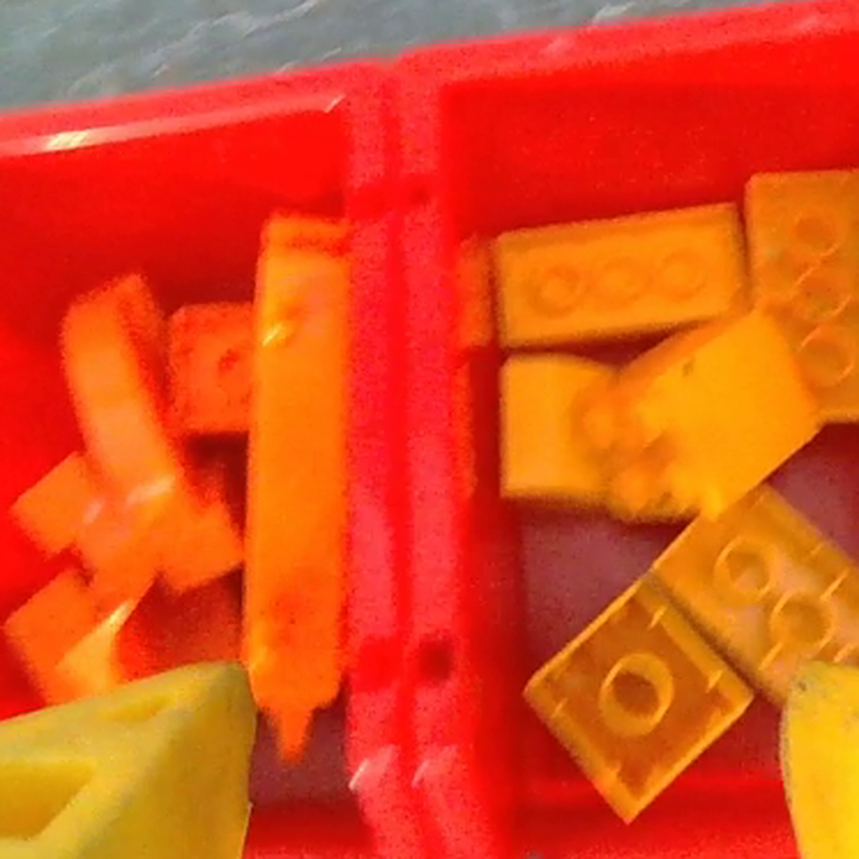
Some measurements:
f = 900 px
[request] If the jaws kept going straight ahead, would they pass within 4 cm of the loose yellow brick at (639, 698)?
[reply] No.
